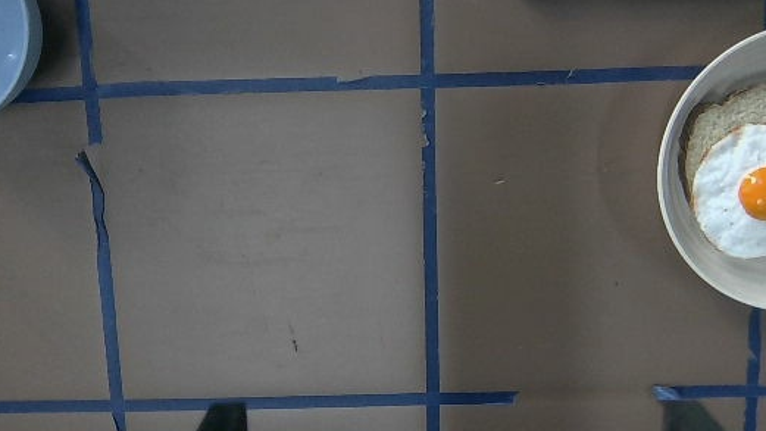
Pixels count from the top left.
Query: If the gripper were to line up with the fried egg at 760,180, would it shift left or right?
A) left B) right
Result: B)
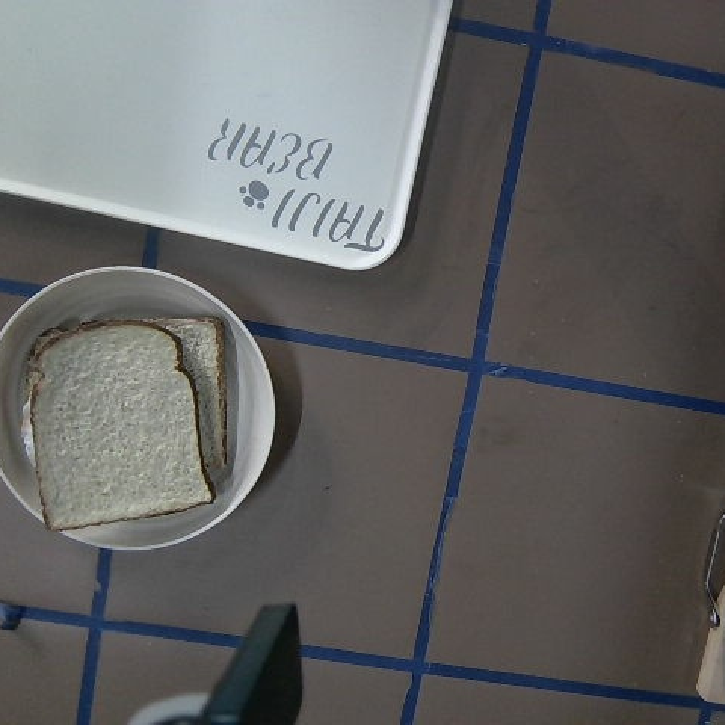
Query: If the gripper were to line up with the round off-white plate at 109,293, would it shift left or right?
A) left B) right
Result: A)
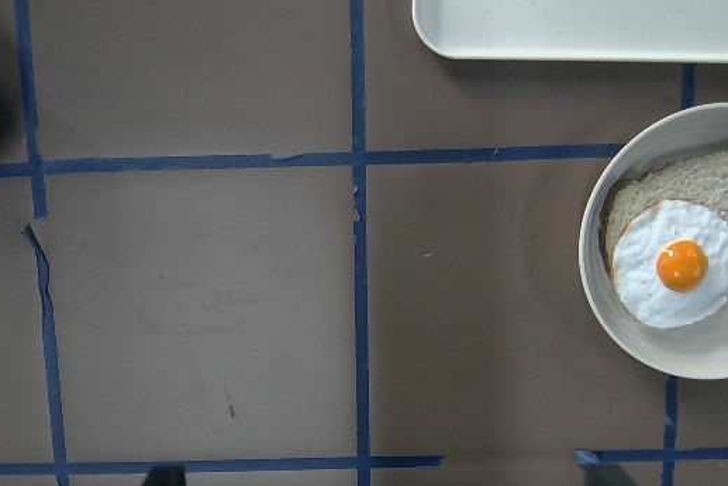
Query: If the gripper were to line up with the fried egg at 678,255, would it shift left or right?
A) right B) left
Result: A)
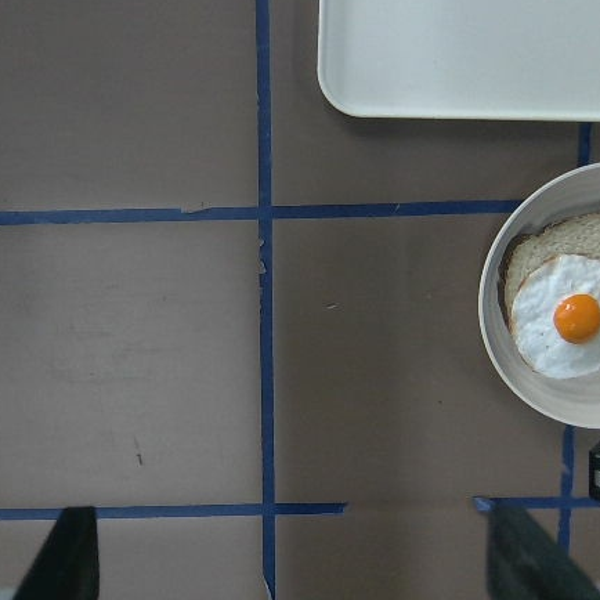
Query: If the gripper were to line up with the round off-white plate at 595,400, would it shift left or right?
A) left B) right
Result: B)
